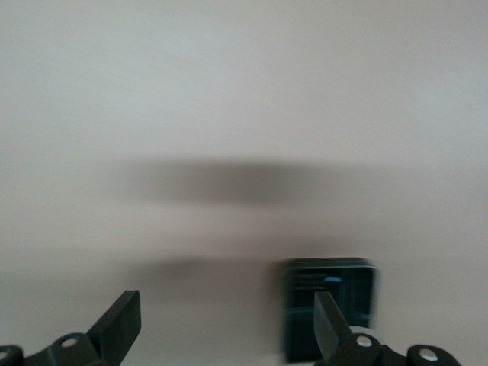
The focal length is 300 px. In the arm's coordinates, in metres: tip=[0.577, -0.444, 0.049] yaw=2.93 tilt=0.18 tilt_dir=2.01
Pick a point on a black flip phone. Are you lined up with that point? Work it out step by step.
Black flip phone: at (348, 277)
Where the gripper would land: (223, 248)
Gap right in the image ≈ 0.092 m
Gap up in the image ≈ -0.023 m
Image right, in the arm's axes = (cos(yaw), sin(yaw)) = (cos(2.93), sin(2.93)) = (-0.978, 0.210)
Image up, in the arm's axes = (-sin(yaw), cos(yaw)) = (-0.210, -0.978)
Move = gap right * image right + gap up * image up = 0.092 * (-0.978, 0.210) + (-0.023) * (-0.210, -0.978) = (-0.085, 0.042) m
New position = tip + move = (0.577, -0.444) + (-0.085, 0.042) = (0.492, -0.402) m
Distance to move = sqrt((-0.085)^2 + 0.042^2) = 0.095 m
Lined up (within 0.02 m)? 0.095 >= 0.02, so no
